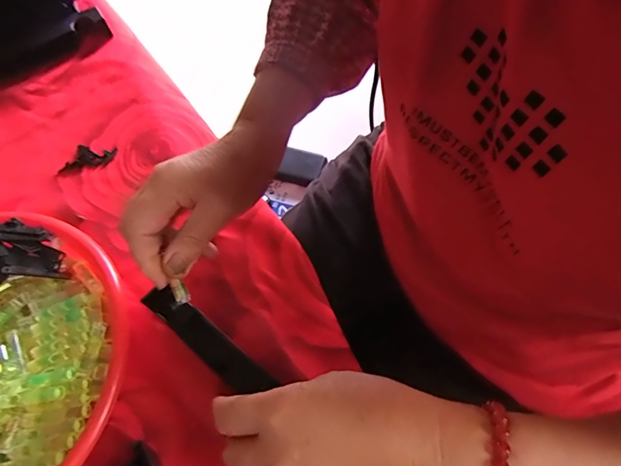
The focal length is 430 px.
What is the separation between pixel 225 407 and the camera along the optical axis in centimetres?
26.2

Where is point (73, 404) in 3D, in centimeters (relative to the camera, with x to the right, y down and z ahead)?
(-17.0, 12.4, 32.4)

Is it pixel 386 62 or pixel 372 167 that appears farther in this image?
pixel 372 167

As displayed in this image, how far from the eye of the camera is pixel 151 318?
364 mm

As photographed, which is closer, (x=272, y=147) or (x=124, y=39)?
(x=272, y=147)

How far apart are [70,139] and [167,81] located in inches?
5.02

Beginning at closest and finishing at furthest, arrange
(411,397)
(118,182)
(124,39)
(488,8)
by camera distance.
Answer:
(488,8)
(411,397)
(118,182)
(124,39)

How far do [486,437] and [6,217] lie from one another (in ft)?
1.319

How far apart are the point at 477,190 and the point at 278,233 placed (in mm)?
202

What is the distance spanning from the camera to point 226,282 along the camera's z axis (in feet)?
1.228

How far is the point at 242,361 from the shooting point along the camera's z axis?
13.80 inches

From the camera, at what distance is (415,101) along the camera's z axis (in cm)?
25.8

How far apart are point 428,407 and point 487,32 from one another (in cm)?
19.0

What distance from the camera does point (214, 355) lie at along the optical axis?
0.348 m

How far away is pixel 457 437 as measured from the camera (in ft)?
0.673

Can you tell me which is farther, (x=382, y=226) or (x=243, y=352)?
(x=382, y=226)

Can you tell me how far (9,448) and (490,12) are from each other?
400mm

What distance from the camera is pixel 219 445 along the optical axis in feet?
1.055

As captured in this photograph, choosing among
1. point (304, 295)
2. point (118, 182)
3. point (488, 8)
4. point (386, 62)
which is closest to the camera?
point (488, 8)

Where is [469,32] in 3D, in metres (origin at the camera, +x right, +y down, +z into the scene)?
(0.079, -0.100, 0.209)

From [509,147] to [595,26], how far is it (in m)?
0.069

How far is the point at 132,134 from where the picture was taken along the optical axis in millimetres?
463

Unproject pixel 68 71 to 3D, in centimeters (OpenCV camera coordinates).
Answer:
(-26.9, -18.0, 50.3)
